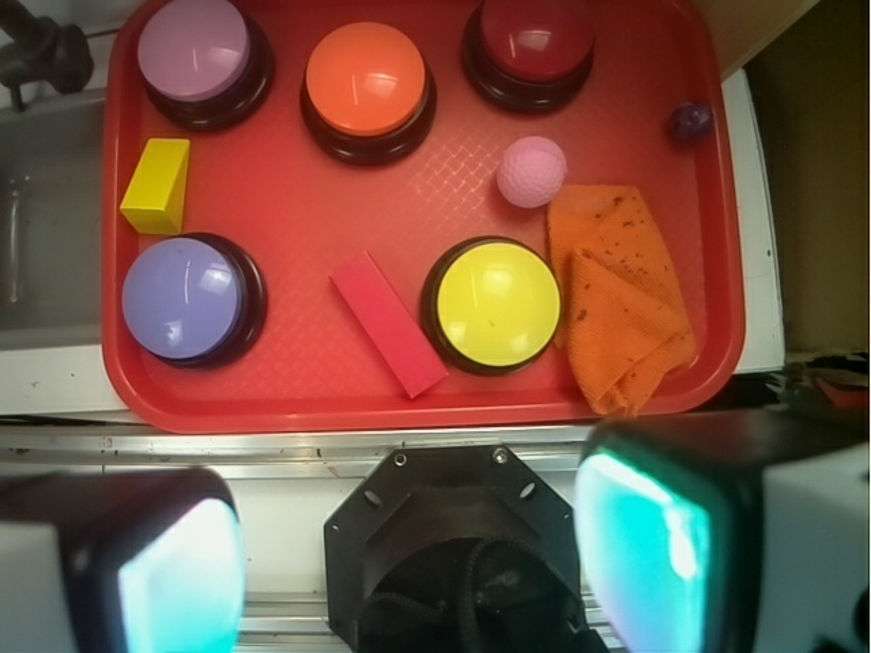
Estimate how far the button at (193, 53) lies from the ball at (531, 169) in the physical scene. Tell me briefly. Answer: Estimated: 210 millimetres.
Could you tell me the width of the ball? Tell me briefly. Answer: Somewhere near 37 millimetres.
